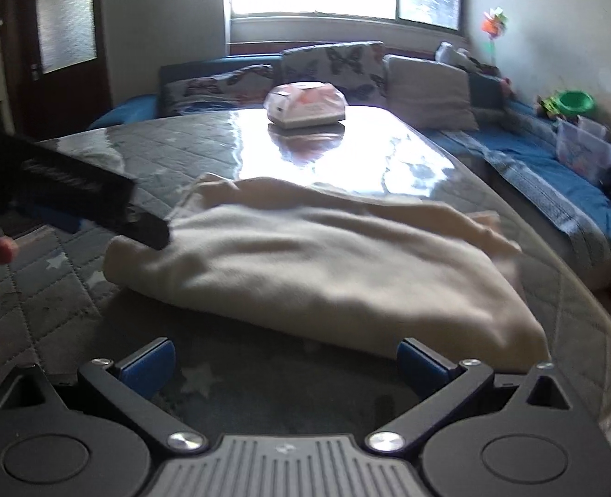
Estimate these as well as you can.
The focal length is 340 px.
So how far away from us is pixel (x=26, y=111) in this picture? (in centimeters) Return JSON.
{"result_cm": 174}
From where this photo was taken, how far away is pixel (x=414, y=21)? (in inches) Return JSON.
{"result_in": 95}
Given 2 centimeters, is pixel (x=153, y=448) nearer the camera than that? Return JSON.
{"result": false}
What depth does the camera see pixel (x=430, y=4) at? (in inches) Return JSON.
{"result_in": 92}
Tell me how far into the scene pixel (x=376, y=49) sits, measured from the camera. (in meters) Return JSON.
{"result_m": 1.74}
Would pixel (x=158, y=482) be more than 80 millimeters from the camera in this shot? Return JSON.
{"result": false}
